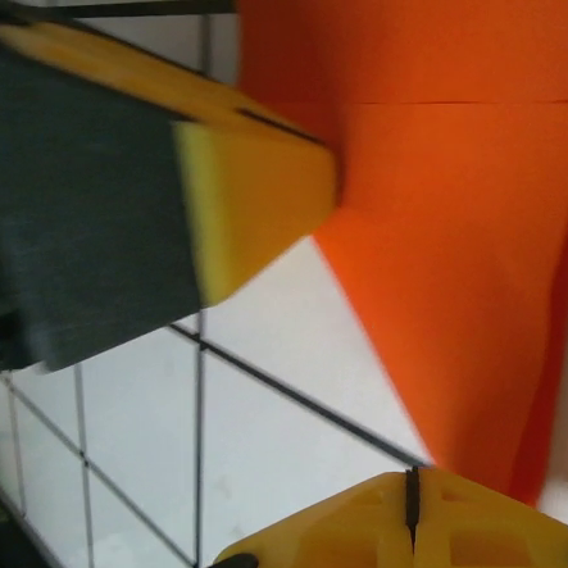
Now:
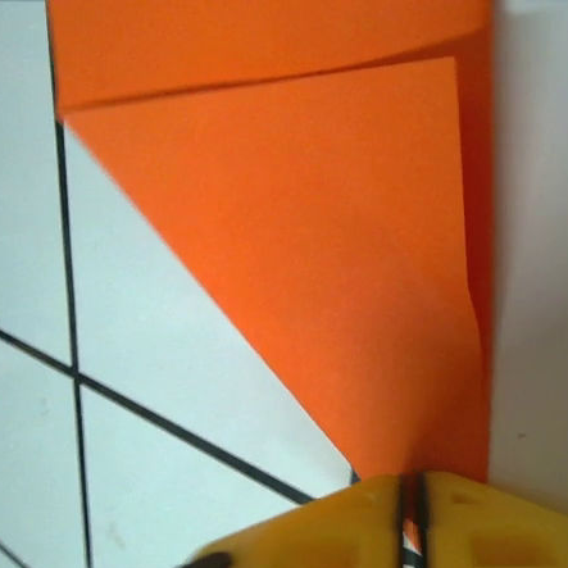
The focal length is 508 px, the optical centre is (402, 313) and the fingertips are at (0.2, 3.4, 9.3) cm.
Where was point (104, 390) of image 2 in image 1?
[226, 356]
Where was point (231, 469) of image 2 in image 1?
[337, 430]
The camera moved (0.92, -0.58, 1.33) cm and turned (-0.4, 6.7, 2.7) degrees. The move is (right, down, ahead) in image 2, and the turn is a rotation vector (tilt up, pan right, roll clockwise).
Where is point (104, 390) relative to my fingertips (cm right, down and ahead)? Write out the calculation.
Match in image 1: (226, 356)
Lens distortion: small
Corrected for the turn = (226, 356) rotated by (0.4, -6.7, -2.7) degrees = (159, 365)
Disparity in x = 159 - 104 = 55 px
Pixels from centre = 159 - 402 = -243 px
Depth = (focal length * move right - pixels from centre * move ahead) / disparity = (508 * 0.92 - (-243) * 1.33) / 55 = (467.36 - (-323.19)) / 55 = 790.55 / 55 = 14.4 cm
Right of the camera = (x - centre x) * depth / focal length = (104 - 402) * 14.4 / 508 = -8.4 cm
Down from the camera = (y - centre y) * depth / focal length = (390 - 313) * 14.4 / 508 = 2.2 cm
Offset = (right, down, depth) - fingertips = (-8.4, 2.2, 14.4) - (0.2, 3.4, 9.3) = (-8.6, -1.2, 5.1) cm
Would the fingertips close on that exact spot? no
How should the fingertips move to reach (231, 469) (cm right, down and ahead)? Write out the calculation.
Match in image 1: (337, 430)
Lens distortion: small
Corrected for the turn = (337, 430) rotated by (0.4, -6.7, -2.7) degrees = (281, 433)
Disparity in x = 281 - 231 = 50 px
Pixels from centre = 281 - 402 = -121 px
Depth = (focal length * move right - pixels from centre * move ahead) / disparity = (508 * 0.92 - (-121) * 1.33) / 50 = (467.36 - (-160.93)) / 50 = 628.29 / 50 = 12.6 cm
Right of the camera = (x - centre x) * depth / focal length = (231 - 402) * 12.6 / 508 = -4.2 cm
Down from the camera = (y - centre y) * depth / focal length = (469 - 313) * 12.6 / 508 = 3.9 cm
Offset = (right, down, depth) - fingertips = (-4.2, 3.9, 12.6) - (0.2, 3.4, 9.3) = (-4.4, 0.5, 3.3) cm
Would the fingertips close on that exact spot? no
